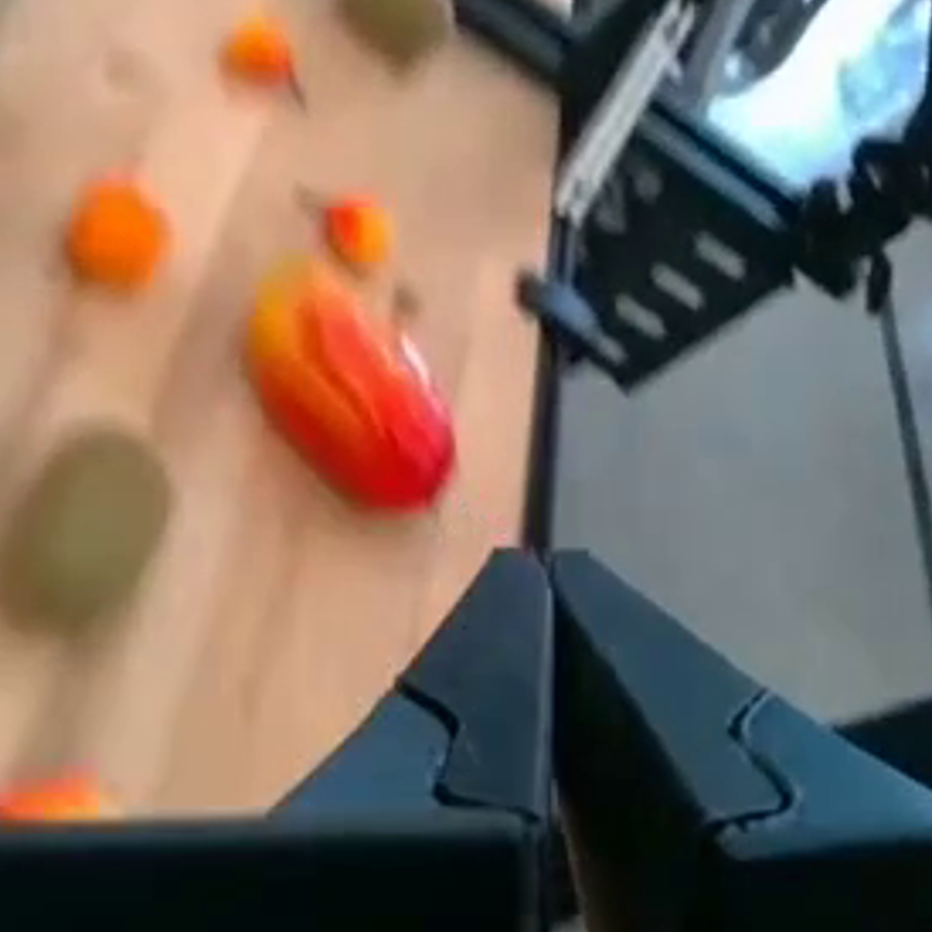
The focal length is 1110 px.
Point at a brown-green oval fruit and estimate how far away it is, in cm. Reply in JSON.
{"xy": [90, 522], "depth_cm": 35.2}
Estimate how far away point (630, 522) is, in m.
1.93
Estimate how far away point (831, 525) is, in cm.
231.1
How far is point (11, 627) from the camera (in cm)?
36.5
